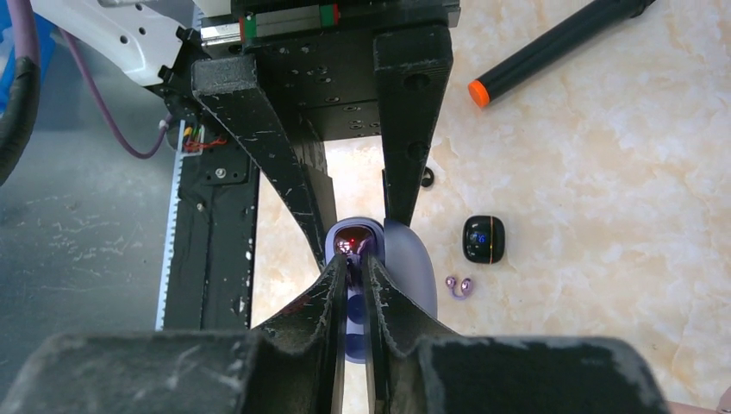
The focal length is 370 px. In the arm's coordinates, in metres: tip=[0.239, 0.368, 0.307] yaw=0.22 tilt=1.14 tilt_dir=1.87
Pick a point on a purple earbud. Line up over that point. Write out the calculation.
Purple earbud: at (465, 285)
Where the gripper would land: (404, 292)
Gap right in the image ≈ 0.069 m
Gap up in the image ≈ 0.007 m
Image right, in the arm's axes = (cos(yaw), sin(yaw)) = (cos(0.22), sin(0.22)) = (0.976, 0.218)
Image up, in the arm's axes = (-sin(yaw), cos(yaw)) = (-0.218, 0.976)
Move = gap right × image right + gap up × image up = 0.069 × (0.976, 0.218) + 0.007 × (-0.218, 0.976) = (0.066, 0.022) m
Goal = tip + move = (0.239, 0.368) + (0.066, 0.022) = (0.305, 0.390) m
Length of the move = √(0.066² + 0.022²) = 0.070 m
Lined up to begin with (within 0.02 m)? 0.070 ≥ 0.02, so no
